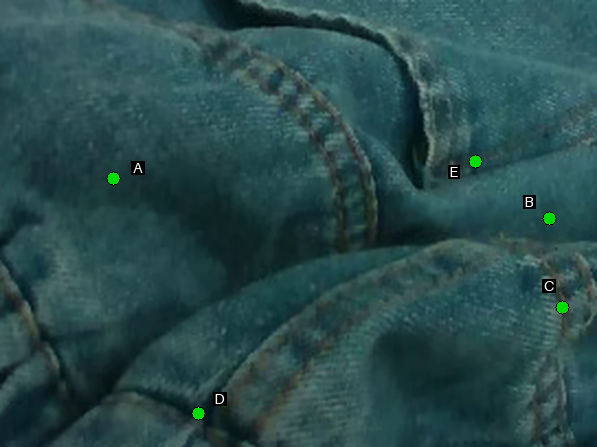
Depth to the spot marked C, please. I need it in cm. 24.3 cm
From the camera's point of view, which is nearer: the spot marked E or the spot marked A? the spot marked A
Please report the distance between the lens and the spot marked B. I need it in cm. 27.6 cm
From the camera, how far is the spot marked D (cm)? 21.1 cm
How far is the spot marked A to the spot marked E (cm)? 8.3 cm
